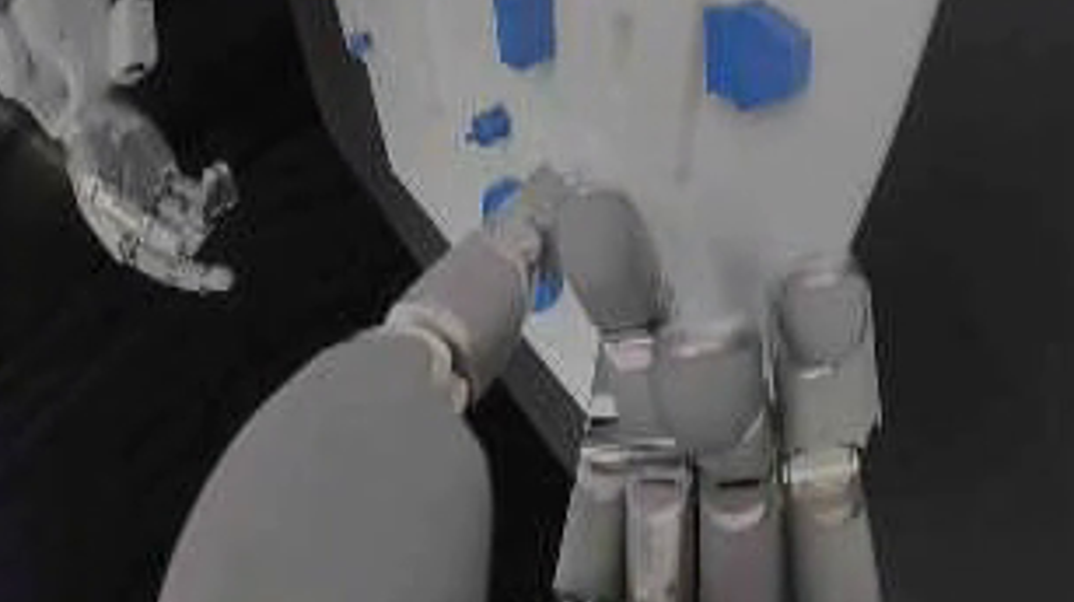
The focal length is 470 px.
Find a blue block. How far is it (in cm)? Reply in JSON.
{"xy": [753, 54], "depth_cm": 9.3}
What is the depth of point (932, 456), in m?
0.106
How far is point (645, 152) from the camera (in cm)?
14.8
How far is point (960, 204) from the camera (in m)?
0.078
